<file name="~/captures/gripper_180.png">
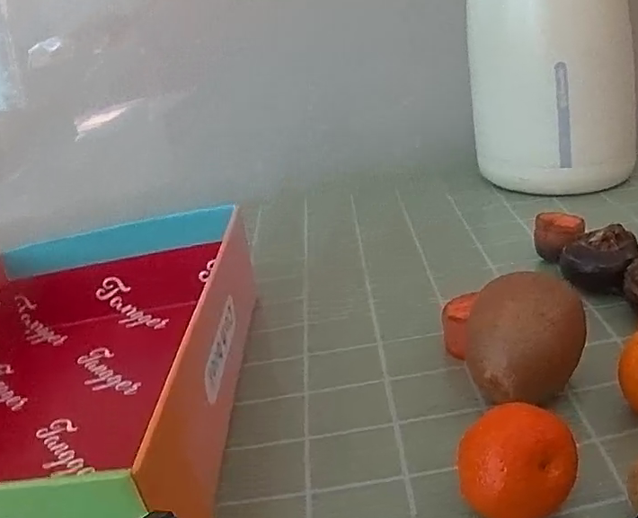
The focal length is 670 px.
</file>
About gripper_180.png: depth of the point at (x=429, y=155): 0.588 m
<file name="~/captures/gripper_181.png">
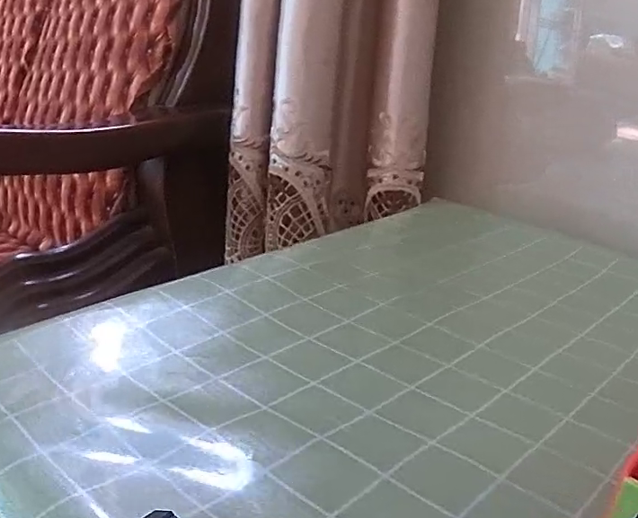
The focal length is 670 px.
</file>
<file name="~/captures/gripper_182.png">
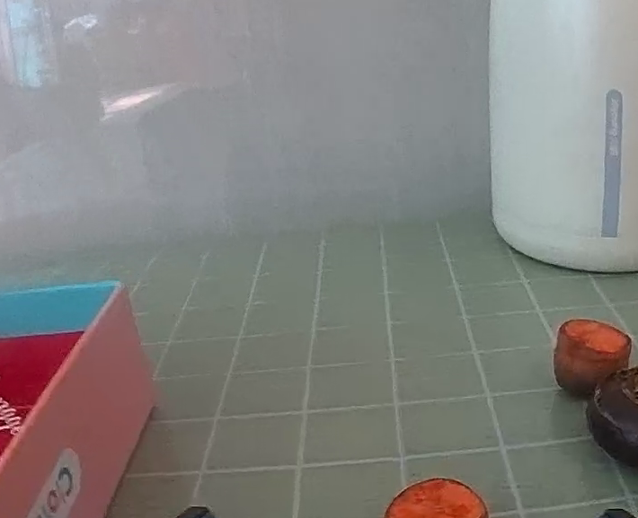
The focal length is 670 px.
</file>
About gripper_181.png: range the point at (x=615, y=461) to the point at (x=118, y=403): 0.233 m
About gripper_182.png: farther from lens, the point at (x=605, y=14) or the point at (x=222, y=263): the point at (x=222, y=263)
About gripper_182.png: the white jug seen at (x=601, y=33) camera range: 0.294 m
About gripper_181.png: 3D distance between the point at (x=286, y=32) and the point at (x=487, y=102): 0.219 m
